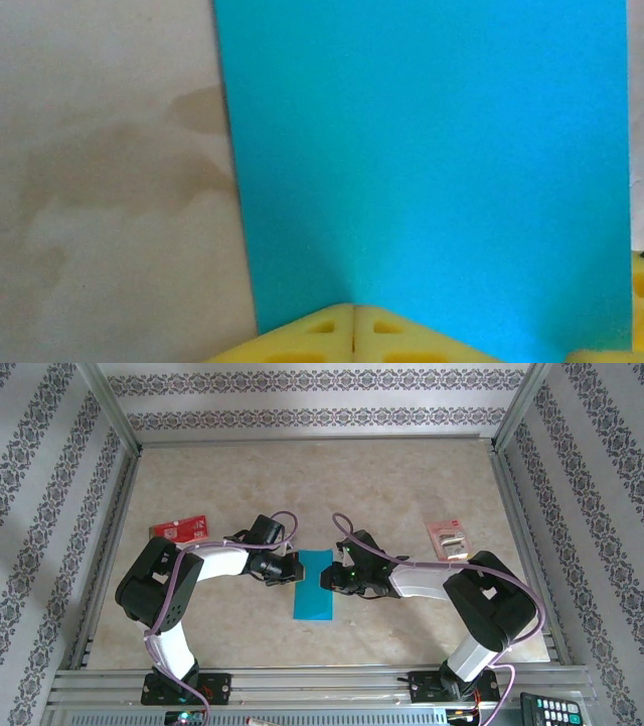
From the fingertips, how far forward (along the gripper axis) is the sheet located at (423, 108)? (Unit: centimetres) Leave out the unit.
1.2
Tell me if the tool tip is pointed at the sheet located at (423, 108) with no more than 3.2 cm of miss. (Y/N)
N.
